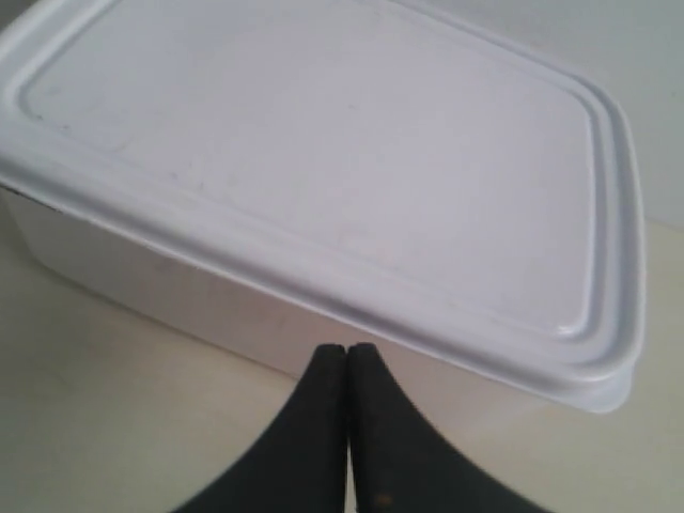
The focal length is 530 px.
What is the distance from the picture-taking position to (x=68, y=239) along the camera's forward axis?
16.7 centimetres

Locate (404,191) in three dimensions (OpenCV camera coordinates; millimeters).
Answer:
(20, -14, 167)

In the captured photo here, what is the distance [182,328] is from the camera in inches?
7.46

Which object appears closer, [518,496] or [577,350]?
[518,496]

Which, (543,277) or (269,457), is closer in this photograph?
(269,457)

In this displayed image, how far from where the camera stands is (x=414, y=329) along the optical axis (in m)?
0.140

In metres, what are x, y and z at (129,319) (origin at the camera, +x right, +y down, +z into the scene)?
(-0.076, 0.030, 0.191)

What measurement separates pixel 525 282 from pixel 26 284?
170 millimetres

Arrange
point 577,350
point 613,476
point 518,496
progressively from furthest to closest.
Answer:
point 613,476
point 577,350
point 518,496

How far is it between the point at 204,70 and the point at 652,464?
0.222 meters

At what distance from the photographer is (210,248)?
0.141 metres

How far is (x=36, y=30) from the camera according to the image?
16.8 cm

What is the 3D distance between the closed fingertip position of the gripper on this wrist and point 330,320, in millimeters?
25

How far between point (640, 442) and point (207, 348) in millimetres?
172

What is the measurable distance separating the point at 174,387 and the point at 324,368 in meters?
0.097

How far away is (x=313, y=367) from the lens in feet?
0.337

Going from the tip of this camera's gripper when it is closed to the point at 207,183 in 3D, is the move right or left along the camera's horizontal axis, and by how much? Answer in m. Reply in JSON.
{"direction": "left", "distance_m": 0.040}

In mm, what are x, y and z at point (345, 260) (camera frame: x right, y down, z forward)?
(1, 7, 146)

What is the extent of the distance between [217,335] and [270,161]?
0.064 m

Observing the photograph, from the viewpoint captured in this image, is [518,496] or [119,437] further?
[119,437]

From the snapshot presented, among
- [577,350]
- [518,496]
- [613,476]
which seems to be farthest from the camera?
[613,476]

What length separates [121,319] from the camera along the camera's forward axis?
19.0 cm

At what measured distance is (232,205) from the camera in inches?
5.85

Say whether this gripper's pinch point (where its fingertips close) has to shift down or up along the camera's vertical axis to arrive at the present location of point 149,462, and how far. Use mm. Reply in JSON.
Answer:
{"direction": "down", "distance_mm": 37}

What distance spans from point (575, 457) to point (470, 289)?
98 mm

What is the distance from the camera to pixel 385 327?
141mm

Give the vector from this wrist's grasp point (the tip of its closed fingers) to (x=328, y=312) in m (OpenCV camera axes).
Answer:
(-0.005, -0.013, 0.021)
